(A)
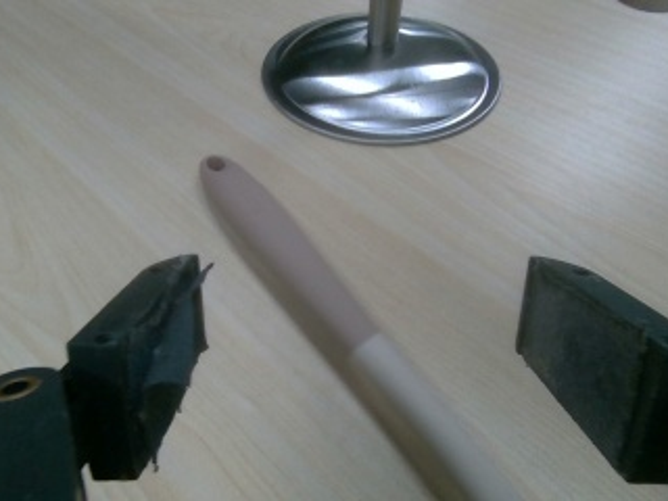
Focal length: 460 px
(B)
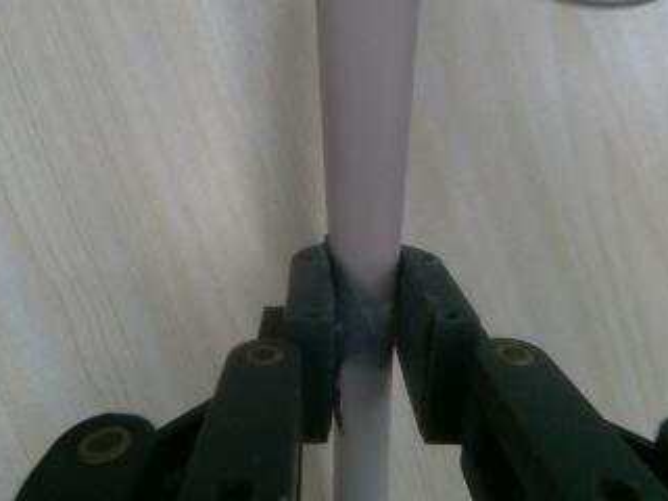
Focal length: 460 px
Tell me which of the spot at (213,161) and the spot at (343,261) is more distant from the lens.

The spot at (213,161) is farther.

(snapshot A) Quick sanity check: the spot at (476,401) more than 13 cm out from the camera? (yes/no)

Yes.

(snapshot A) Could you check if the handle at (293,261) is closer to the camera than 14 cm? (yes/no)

No.

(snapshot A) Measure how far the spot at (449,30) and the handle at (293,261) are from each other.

That's roughly 21.6 cm.

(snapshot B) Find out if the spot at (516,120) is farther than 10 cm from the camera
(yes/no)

Yes.

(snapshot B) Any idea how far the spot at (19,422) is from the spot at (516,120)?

~17.5 cm

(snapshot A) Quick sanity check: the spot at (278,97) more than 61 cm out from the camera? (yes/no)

No.

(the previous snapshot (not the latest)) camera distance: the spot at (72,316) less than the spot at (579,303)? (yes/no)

No.

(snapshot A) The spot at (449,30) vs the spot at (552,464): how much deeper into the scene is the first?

That's about 16.0 cm.

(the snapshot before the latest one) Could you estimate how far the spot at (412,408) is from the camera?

The camera is 16.0 cm from the spot at (412,408).

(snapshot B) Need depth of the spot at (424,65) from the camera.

The camera is 14.6 cm from the spot at (424,65).

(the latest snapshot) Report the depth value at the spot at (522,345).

The spot at (522,345) sits about 7.3 cm away.

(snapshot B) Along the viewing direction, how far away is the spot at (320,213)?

About 13.8 cm.

